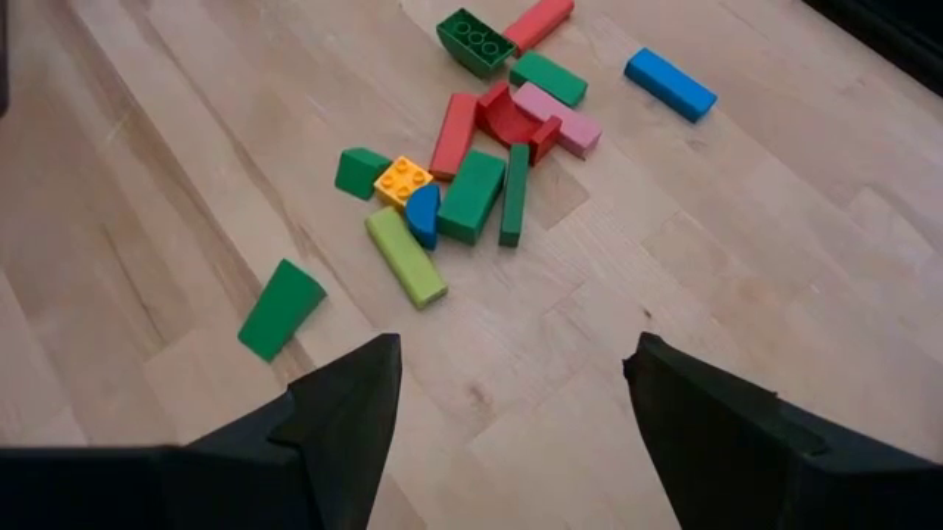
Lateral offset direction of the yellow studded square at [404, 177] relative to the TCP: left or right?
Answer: left
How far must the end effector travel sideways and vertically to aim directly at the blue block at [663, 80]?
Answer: 14.4 cm right, 6.4 cm up
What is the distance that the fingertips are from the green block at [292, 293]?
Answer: approx. 25.2 cm
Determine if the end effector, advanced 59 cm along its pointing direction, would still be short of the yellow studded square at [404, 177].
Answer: no
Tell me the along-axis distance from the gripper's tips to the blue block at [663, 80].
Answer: approx. 32.5 cm
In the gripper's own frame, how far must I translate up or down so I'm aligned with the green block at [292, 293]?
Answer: 7.3 cm down
